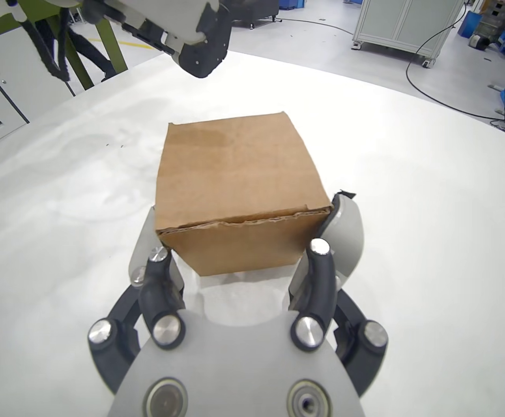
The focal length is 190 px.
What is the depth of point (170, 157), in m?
0.10
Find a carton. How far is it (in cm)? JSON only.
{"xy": [236, 173], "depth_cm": 9.5}
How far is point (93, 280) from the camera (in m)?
0.16
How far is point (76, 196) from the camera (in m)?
0.21
